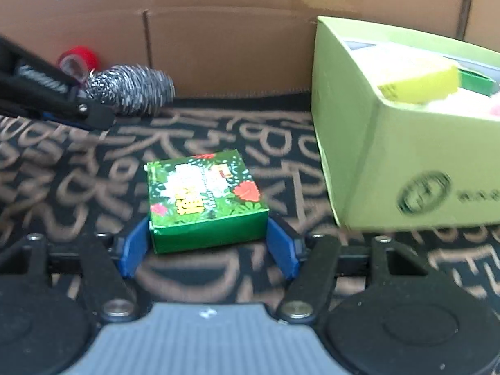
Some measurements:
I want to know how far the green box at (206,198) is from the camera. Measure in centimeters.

14.4

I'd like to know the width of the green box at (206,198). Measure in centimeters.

5.3

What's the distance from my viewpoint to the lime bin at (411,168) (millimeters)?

130

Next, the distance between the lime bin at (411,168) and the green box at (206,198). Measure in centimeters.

10.5

